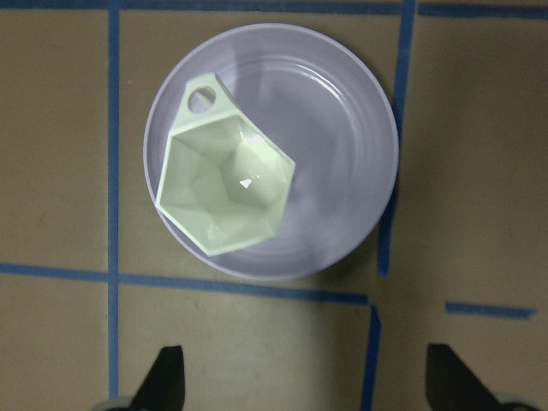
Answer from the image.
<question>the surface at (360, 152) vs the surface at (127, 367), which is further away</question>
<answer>For the surface at (360, 152) versus the surface at (127, 367), the deeper object is the surface at (127, 367).</answer>
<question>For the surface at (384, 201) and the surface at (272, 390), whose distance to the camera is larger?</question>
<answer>Given the surface at (384, 201) and the surface at (272, 390), the farther one from the lens is the surface at (272, 390).</answer>
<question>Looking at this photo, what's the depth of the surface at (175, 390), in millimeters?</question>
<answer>The estimated depth of the surface at (175, 390) from the camera is 132mm.</answer>
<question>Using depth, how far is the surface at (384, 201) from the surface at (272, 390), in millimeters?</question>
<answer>Measured in 3D, the distance from the surface at (384, 201) to the surface at (272, 390) is 199mm.</answer>
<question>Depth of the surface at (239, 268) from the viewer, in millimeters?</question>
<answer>Relative to the camera, the surface at (239, 268) sits at a depth of 327mm.</answer>
